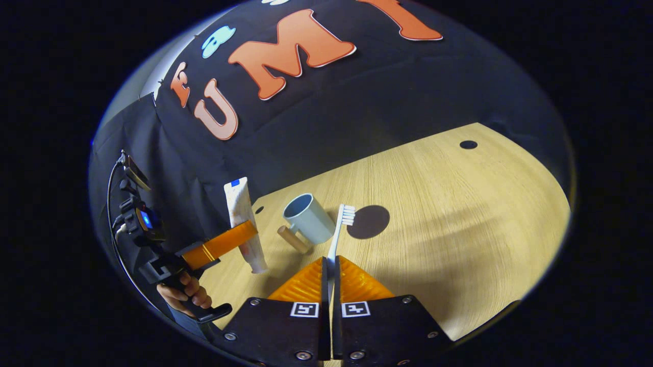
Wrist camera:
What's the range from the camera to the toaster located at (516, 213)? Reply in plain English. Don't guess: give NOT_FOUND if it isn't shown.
NOT_FOUND

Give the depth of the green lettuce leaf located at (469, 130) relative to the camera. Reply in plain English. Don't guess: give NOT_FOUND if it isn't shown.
NOT_FOUND

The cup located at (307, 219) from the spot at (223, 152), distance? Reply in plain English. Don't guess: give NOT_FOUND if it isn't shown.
About 648 millimetres, straight-line.

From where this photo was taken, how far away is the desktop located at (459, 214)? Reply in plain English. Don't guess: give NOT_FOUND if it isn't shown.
I'd estimate 204 millimetres.

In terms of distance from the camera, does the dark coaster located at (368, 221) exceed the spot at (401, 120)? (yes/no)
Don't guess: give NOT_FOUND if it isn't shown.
no

